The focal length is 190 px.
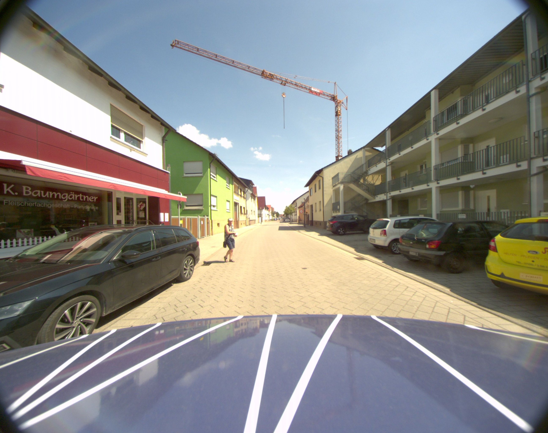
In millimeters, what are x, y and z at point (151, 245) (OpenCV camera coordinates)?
(-2516, 545, 3922)

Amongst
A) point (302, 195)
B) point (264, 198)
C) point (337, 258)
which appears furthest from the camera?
point (264, 198)

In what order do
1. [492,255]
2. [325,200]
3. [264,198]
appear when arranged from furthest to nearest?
[264,198]
[325,200]
[492,255]

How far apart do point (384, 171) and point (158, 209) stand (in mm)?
20357

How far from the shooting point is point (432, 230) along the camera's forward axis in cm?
575

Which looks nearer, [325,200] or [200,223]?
[200,223]

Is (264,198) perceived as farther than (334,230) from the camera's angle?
Yes

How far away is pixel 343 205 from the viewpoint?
19.5m

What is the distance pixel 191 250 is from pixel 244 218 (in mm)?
28481

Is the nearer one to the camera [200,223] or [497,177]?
[497,177]

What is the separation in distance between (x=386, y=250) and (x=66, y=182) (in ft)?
31.8

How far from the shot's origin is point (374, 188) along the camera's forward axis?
19601mm

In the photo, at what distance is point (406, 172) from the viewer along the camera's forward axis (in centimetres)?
1839

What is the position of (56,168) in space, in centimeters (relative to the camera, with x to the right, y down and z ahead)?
(-587, -135, 518)

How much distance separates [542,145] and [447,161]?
4.48 meters

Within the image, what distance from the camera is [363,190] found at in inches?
888

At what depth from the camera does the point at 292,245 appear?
39.2ft

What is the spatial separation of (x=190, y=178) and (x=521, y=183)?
21.1 meters

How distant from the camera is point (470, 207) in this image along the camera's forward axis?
12158mm

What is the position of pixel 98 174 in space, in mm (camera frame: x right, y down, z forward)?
(-5819, -1467, 6335)

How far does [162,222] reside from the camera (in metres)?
9.71

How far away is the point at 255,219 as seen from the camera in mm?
47881

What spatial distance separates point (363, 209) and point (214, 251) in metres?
18.5
